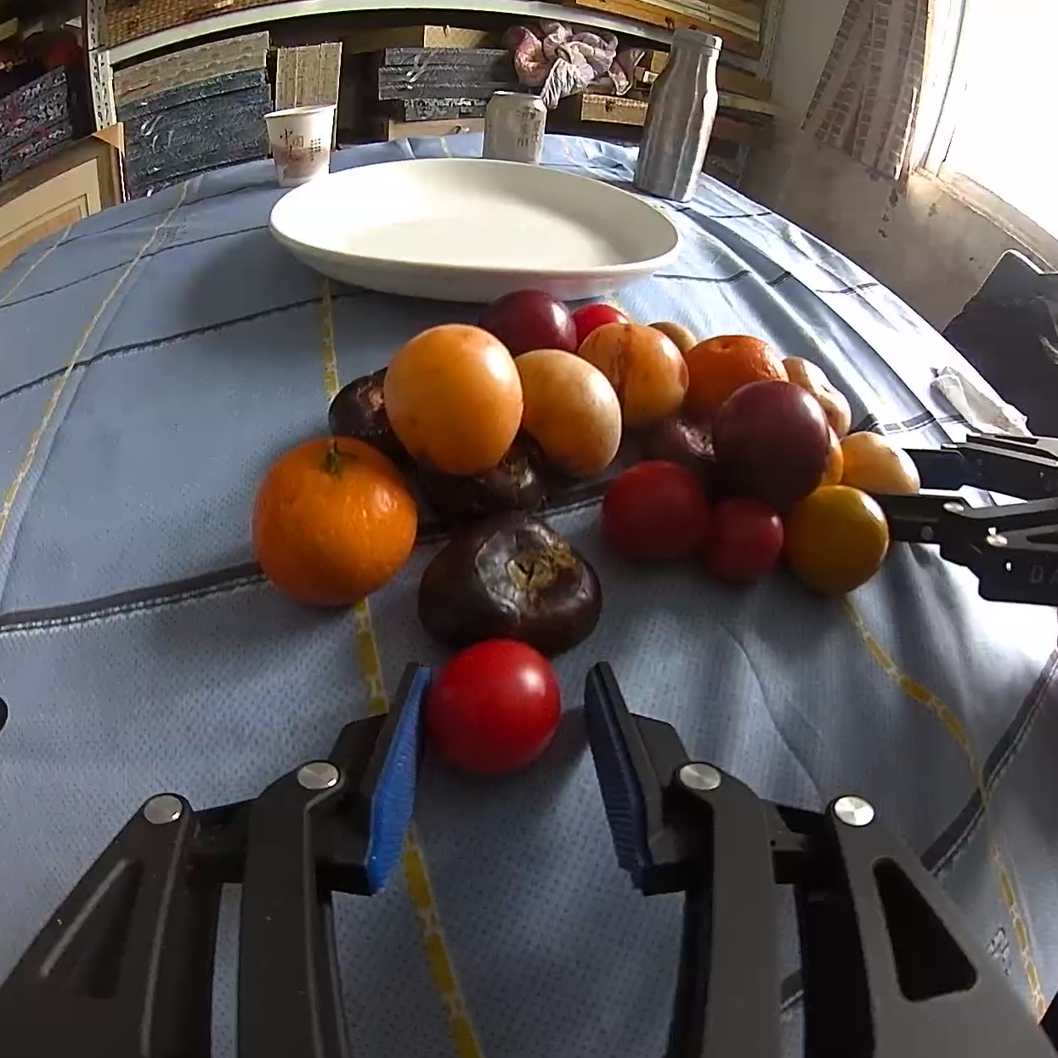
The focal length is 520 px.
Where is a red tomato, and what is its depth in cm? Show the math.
Location: (493, 704)
Endpoints: (425, 707), (560, 707)
Size in pixels = 560 - 425 = 135 px
Physical size ≈ 2.9 cm
Depth = focal length × physical size / size in pixels = 520 × 2.9 / 135 = 11.2 cm
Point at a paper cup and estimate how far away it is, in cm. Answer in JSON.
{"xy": [299, 133], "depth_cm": 35.1}
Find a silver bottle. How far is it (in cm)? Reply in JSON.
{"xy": [681, 118], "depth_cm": 38.2}
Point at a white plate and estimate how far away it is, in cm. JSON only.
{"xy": [445, 229], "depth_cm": 30.4}
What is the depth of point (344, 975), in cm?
8.3
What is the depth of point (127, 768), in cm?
10.5
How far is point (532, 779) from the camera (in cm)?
11.7
